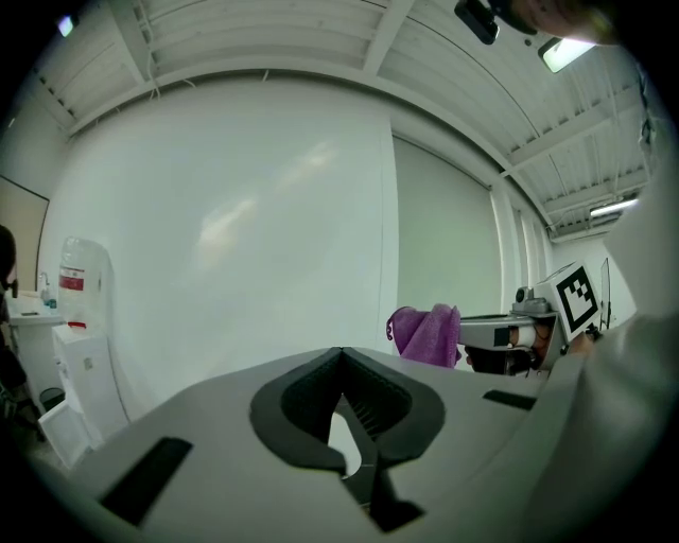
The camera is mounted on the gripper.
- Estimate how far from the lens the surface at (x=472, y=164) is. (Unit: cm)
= 129.1
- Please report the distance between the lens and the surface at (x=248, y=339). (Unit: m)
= 0.584
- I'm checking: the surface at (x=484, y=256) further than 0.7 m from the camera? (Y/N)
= Y
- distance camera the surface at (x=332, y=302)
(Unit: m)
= 0.689
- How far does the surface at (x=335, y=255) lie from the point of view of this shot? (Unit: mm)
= 712
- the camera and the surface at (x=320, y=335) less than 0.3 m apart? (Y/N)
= N
